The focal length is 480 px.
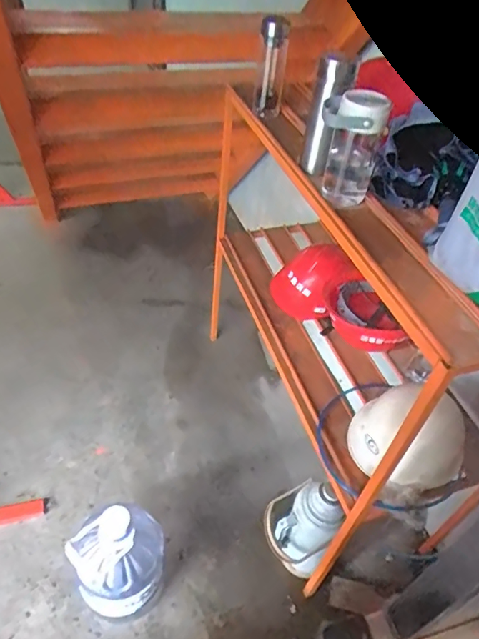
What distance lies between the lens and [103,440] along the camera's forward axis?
156.3cm

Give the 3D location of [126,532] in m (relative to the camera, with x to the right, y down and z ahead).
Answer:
(-0.235, 0.442, 0.994)

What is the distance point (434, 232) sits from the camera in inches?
31.78

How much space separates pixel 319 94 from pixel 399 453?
0.63 m

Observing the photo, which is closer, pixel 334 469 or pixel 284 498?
pixel 334 469

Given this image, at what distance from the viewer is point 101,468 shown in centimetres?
151.8

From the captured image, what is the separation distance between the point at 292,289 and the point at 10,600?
1.09 meters

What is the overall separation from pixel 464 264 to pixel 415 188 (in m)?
0.26

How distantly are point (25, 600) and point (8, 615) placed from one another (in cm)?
4.6

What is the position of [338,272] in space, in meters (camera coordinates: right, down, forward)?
(0.274, -0.130, 1.326)

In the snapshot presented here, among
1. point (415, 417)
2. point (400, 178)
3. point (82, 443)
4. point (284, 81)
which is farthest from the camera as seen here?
point (82, 443)

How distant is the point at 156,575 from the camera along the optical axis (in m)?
1.08

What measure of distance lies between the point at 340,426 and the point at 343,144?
60.8 cm

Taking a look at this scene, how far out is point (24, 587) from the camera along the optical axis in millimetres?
1236

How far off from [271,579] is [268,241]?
103.9 centimetres

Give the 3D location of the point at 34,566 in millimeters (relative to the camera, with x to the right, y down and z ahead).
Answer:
(-550, 663, 1286)

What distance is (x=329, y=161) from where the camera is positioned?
0.84 metres

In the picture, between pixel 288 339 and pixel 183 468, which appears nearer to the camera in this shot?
pixel 288 339

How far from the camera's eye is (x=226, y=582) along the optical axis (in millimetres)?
1299

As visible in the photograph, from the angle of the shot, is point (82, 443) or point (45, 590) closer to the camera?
point (45, 590)

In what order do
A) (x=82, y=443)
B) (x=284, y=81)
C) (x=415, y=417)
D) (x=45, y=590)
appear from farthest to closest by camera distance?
(x=82, y=443) > (x=45, y=590) > (x=284, y=81) > (x=415, y=417)

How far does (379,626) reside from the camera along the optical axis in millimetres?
587

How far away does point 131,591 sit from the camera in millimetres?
1027
